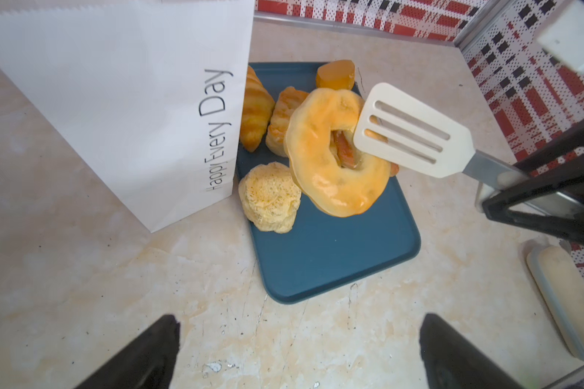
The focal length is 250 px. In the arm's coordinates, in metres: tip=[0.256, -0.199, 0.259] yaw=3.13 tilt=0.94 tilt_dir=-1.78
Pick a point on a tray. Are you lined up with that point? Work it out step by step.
Tray: at (323, 261)
Spot straight below the gripper: (245, 322)
Error right in the picture ≈ 0.105 m
Error up in the picture ≈ 0.073 m
Picture right, in the arm's axes = (cos(yaw), sin(yaw)) = (cos(3.13), sin(3.13)) = (-1.000, 0.012)
Picture up, in the arm's axes = (-sin(yaw), cos(yaw)) = (-0.012, -1.000)
Move = error right × picture right + error up × picture up = 0.105 × (-1.000, 0.012) + 0.073 × (-0.012, -1.000) = (-0.106, -0.072) m
New position = tip + move = (0.256, -0.199) + (-0.106, -0.072) = (0.150, -0.271) m
Distance to move = √((-0.106)² + (-0.072)²) = 0.128 m
Lined up (within 0.02 m)? 0.128 ≥ 0.02, so no
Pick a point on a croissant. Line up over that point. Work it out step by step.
Croissant: at (256, 115)
Spot straight below the gripper: (245, 322)
Error right in the picture ≈ -0.009 m (measured parallel to the ground, though from here the point appears right of the landing spot)
Error up in the picture ≈ 0.261 m
Picture right, in the arm's axes = (cos(yaw), sin(yaw)) = (cos(3.13), sin(3.13)) = (-1.000, 0.012)
Picture up, in the arm's axes = (-sin(yaw), cos(yaw)) = (-0.012, -1.000)
Move = error right × picture right + error up × picture up = -0.009 × (-1.000, 0.012) + 0.261 × (-0.012, -1.000) = (0.006, -0.261) m
New position = tip + move = (0.256, -0.199) + (0.006, -0.261) = (0.262, -0.460) m
Distance to move = √(0.006² + (-0.261)²) = 0.261 m
Already lined up (within 0.02 m)? 0.261 ≥ 0.02, so no
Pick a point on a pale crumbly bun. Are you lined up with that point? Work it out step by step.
Pale crumbly bun: at (269, 199)
Spot straight below the gripper: (245, 322)
Error right in the picture ≈ 0.014 m
Error up in the picture ≈ 0.133 m
Picture right, in the arm's axes = (cos(yaw), sin(yaw)) = (cos(3.13), sin(3.13)) = (-1.000, 0.012)
Picture up, in the arm's axes = (-sin(yaw), cos(yaw)) = (-0.012, -1.000)
Move = error right × picture right + error up × picture up = 0.014 × (-1.000, 0.012) + 0.133 × (-0.012, -1.000) = (-0.016, -0.133) m
New position = tip + move = (0.256, -0.199) + (-0.016, -0.133) = (0.240, -0.332) m
Distance to move = √((-0.016)² + (-0.133)²) = 0.134 m
Lined up (within 0.02 m)? 0.134 ≥ 0.02, so no
